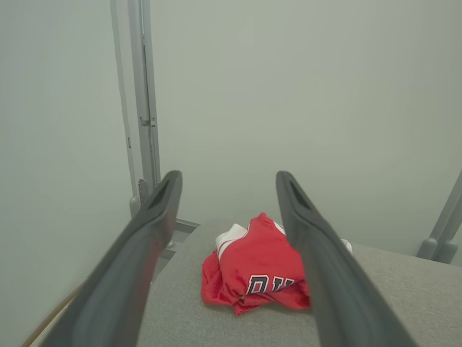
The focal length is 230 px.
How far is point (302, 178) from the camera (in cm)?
76.2
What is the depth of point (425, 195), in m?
0.671
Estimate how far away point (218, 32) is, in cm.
67.8
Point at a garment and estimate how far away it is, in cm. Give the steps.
Position in the image: (252, 269)
Opposite edges: (248, 225), (256, 307)
Apparent span = √((256 − 248)² + (307 − 225)²) = 82 px
Physical span ≈ 12.8 cm
Distance from the camera = focal length × physical span ÷ apparent span = 230 × 12.8 ÷ 82 = 35.9 cm
